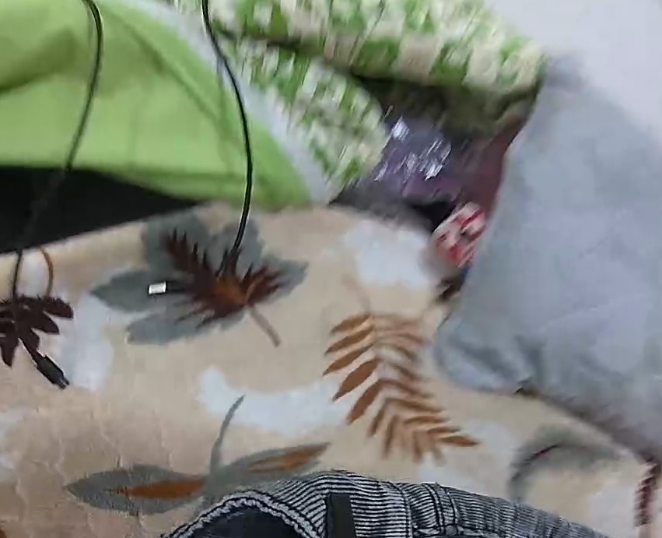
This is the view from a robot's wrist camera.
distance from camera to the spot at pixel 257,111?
~13.4 in

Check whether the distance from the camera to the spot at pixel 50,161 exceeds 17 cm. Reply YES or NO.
YES

